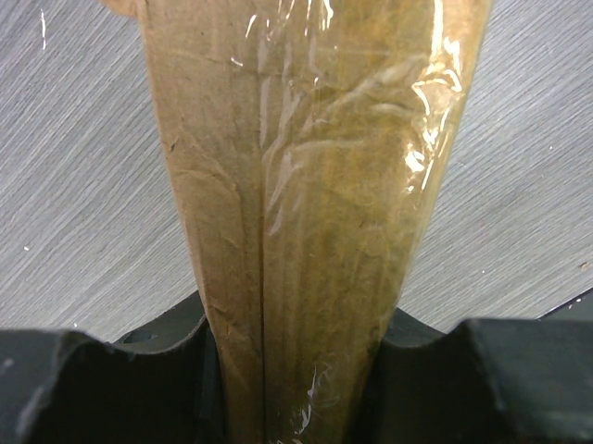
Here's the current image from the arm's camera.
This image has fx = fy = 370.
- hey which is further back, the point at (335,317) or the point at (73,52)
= point at (73,52)
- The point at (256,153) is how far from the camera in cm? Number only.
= 6.2
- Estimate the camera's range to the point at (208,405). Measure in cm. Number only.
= 7.6
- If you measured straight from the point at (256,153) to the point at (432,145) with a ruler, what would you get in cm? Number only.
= 3.1
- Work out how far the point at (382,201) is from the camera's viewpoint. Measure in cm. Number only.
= 6.5
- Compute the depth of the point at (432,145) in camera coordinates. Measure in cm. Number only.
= 6.3
